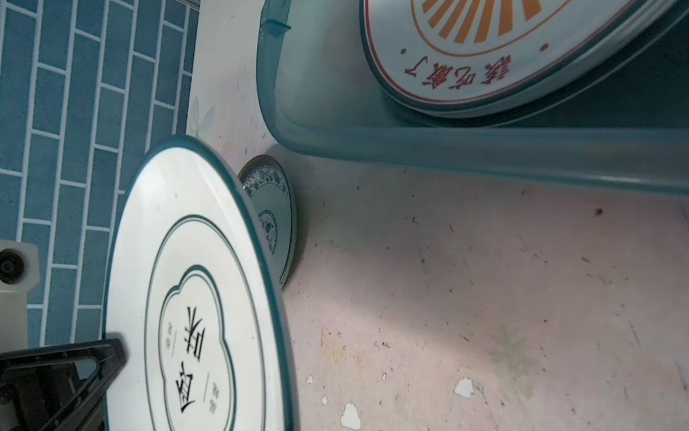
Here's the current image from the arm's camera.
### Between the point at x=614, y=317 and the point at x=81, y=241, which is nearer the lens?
point at x=614, y=317

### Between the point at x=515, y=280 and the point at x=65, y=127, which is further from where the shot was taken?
point at x=65, y=127

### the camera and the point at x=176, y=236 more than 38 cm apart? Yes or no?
No

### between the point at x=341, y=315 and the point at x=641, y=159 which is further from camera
point at x=341, y=315

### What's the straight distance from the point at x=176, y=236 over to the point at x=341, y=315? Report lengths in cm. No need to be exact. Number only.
16

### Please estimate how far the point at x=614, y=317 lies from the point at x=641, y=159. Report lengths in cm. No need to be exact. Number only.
10

